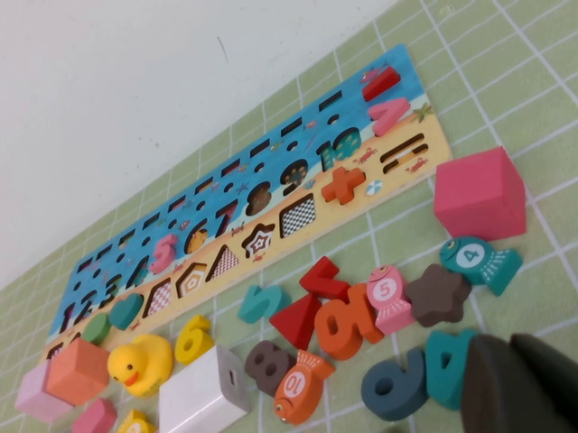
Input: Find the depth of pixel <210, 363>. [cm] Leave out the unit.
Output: 36.0
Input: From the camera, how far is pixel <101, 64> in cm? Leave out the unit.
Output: 62.7
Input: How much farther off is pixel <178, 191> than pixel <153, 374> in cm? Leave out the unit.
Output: 22.1
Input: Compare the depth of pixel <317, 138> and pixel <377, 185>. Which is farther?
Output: pixel <317, 138>
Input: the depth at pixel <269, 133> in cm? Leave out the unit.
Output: 57.5
